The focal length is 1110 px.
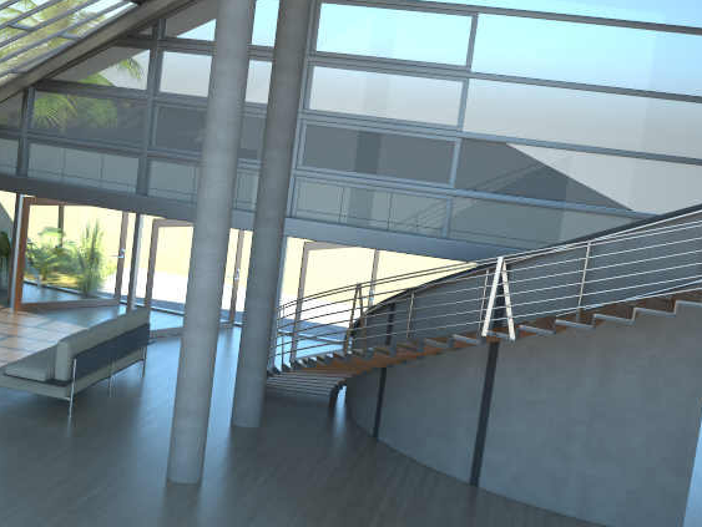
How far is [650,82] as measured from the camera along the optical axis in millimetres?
16647

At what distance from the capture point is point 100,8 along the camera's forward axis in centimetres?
1549

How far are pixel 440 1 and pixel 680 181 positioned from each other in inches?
174

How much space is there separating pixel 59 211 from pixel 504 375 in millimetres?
9450

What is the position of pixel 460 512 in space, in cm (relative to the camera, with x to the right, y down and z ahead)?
(114, 261, 1179)

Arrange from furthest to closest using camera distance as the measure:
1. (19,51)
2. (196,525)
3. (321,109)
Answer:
(321,109) → (19,51) → (196,525)

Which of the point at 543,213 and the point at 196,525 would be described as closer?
the point at 196,525

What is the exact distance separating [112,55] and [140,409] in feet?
22.4

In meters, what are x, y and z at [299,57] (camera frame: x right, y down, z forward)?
(-0.61, -2.45, 13.14)

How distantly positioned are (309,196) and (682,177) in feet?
18.1

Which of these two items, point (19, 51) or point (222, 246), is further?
point (19, 51)

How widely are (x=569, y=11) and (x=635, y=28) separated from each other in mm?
965

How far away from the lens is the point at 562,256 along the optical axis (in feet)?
39.4

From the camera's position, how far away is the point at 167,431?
13.1 meters

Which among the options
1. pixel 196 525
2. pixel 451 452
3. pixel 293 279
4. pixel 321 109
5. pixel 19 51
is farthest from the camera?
pixel 293 279

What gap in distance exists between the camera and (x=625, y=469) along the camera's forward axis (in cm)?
1192

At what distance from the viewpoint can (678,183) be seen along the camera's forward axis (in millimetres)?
16853

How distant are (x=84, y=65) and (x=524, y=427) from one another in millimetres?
9984

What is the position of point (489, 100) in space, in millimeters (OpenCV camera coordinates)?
(2052, -2443, 16794)

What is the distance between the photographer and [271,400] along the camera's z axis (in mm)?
15087

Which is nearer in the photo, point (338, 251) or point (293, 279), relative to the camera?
point (338, 251)

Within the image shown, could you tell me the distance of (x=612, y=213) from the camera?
16.9 meters

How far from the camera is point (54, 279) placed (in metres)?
18.9
